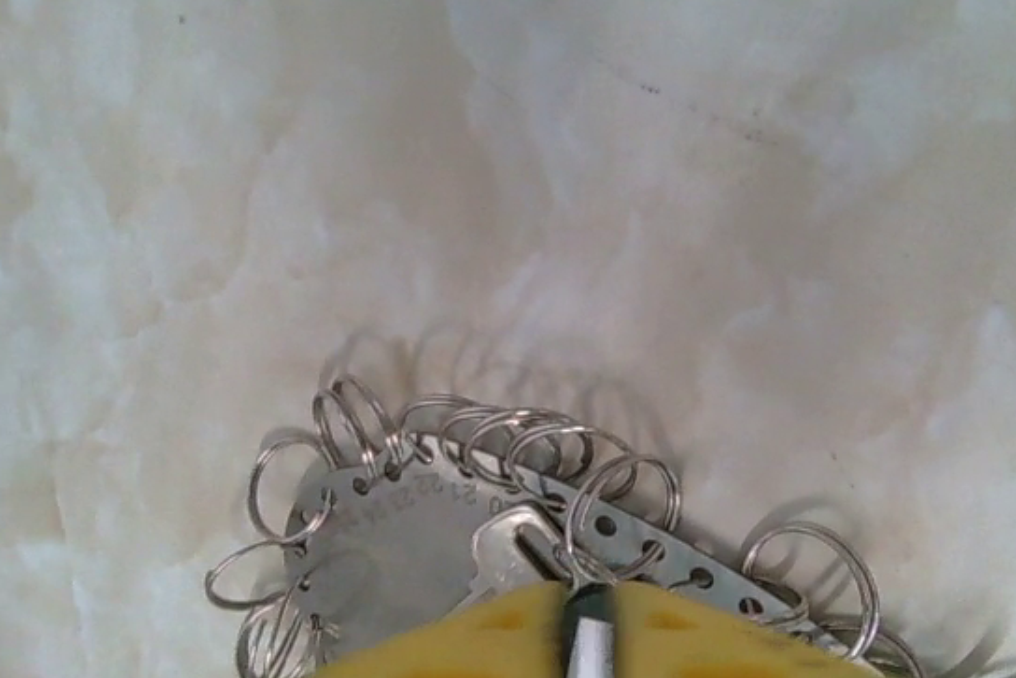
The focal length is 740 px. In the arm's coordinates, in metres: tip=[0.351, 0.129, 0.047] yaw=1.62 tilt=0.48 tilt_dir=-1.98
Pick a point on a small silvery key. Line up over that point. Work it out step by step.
Small silvery key: at (501, 550)
Where the gripper would land: (684, 492)
Error right in the image ≈ -0.034 m
Error up in the image ≈ -0.016 m
Image right, in the arm's axes = (cos(yaw), sin(yaw)) = (cos(1.62), sin(1.62)) = (-0.049, 0.999)
Image up, in the arm's axes = (-sin(yaw), cos(yaw)) = (-0.999, -0.049)
Move = error right × image right + error up × image up = -0.034 × (-0.049, 0.999) + (-0.016) × (-0.999, -0.049) = (0.018, -0.033) m
Target = tip + move = (0.351, 0.129) + (0.018, -0.033) = (0.369, 0.096) m
Length of the move = √(0.018² + (-0.033)²) = 0.038 m
Lined up before the move (within 0.02 m)? 0.038 ≥ 0.02, so no
